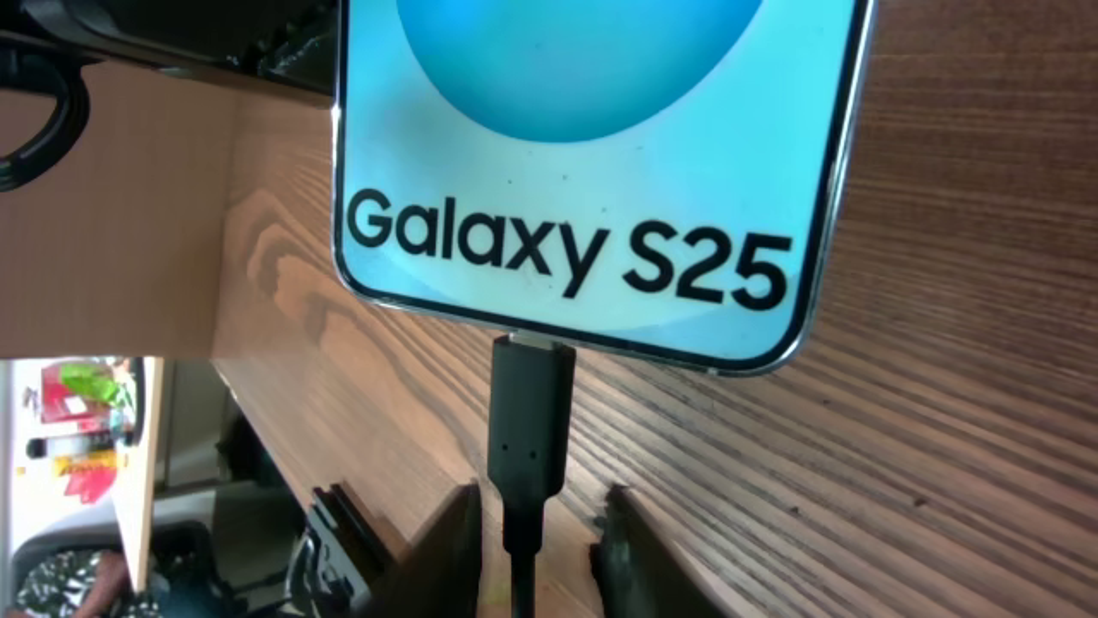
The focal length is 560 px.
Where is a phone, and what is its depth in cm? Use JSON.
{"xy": [592, 145], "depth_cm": 7.0}
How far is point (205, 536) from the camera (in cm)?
194.1
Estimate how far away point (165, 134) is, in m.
0.59
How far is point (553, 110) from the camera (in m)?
0.07
